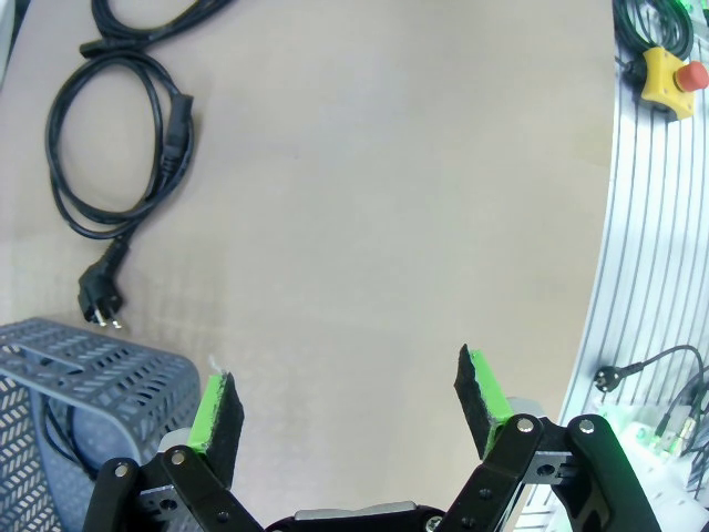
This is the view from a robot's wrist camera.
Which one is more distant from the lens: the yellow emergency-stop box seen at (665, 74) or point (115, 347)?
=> yellow emergency-stop box seen at (665, 74)
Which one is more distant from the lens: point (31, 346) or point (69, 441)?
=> point (69, 441)
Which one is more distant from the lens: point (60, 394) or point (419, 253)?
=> point (419, 253)
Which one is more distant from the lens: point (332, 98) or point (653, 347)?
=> point (653, 347)
